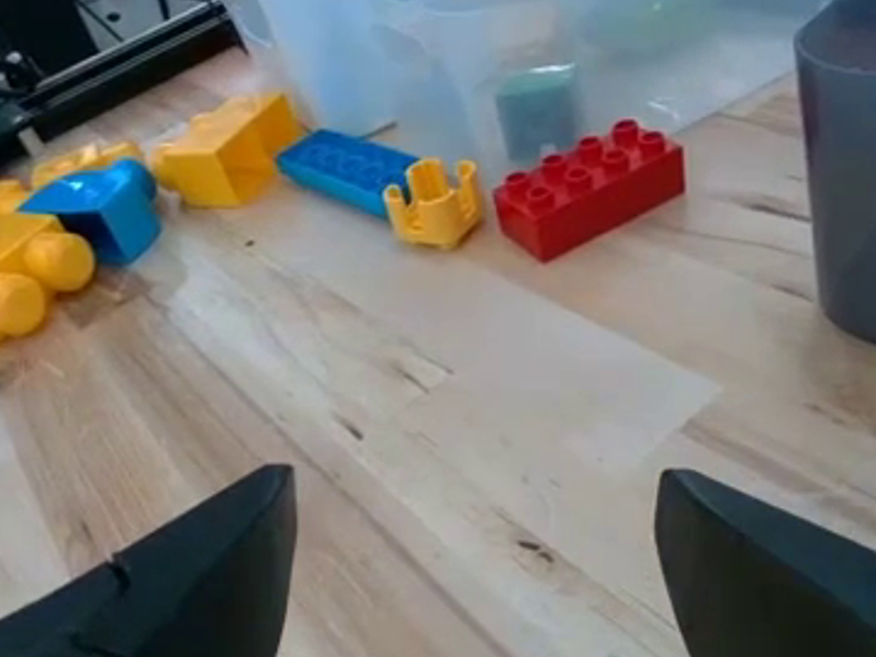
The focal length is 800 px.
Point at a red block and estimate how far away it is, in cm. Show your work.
Pixel: (590, 188)
Endpoints: (505, 230), (677, 144)
Span in the image = √((677 - 505)² + (230 - 144)²) = 192 px
Real span ≈ 6.9 cm
Depth = focal length · real span / span in the image = 800 · 6.9 / 192 = 28.8 cm
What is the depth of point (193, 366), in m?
0.304
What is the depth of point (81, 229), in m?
0.384
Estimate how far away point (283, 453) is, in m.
0.253
